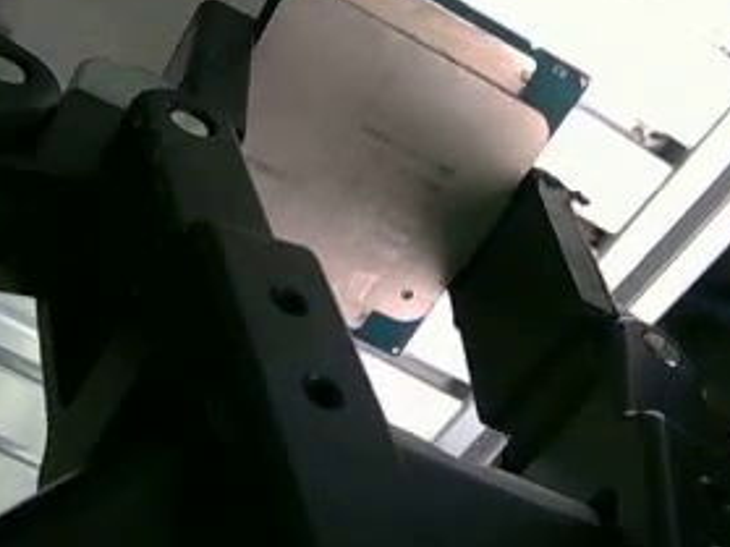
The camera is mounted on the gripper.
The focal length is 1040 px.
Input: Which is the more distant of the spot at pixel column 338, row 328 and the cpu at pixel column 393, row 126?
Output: the cpu at pixel column 393, row 126
